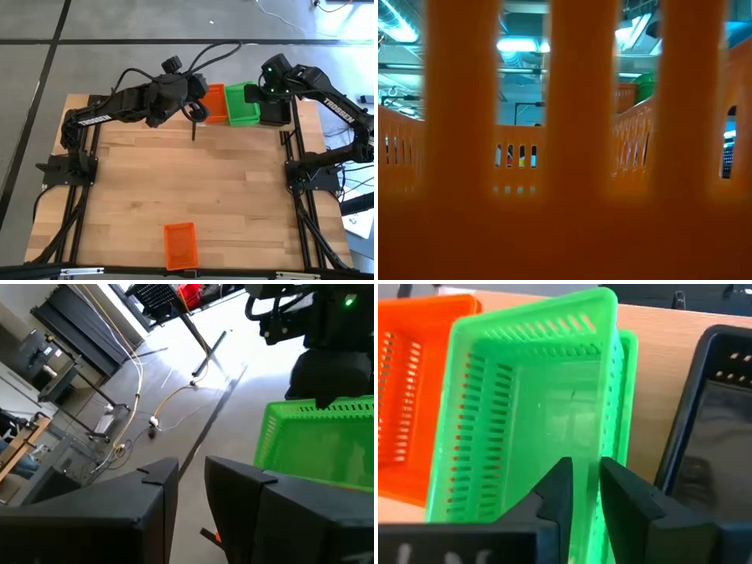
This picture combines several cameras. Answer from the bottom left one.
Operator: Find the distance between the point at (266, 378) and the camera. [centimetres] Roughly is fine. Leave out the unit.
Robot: 80
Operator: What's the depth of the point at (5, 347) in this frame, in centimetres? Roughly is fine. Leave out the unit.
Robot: 299
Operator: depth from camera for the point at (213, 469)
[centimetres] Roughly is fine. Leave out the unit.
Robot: 9
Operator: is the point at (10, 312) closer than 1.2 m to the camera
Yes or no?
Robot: no
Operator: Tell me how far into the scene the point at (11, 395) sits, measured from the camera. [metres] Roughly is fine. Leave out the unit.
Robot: 3.02
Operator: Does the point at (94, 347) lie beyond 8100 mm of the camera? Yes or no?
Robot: no
